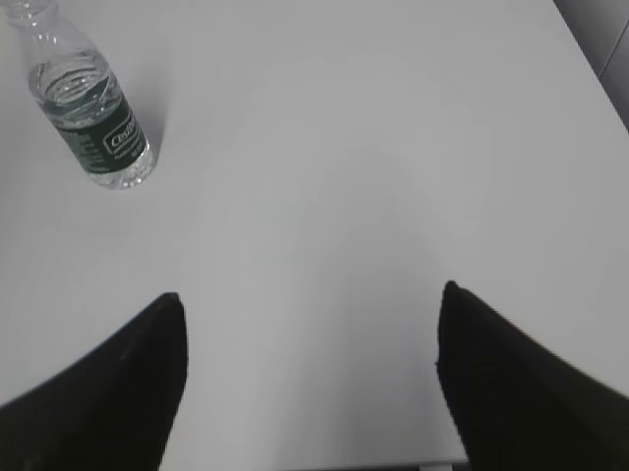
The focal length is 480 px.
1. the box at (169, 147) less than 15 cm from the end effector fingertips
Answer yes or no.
Box not found
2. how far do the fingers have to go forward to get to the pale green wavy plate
Can't see any pale green wavy plate
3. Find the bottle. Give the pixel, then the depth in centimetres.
(89, 109), 36.3 cm
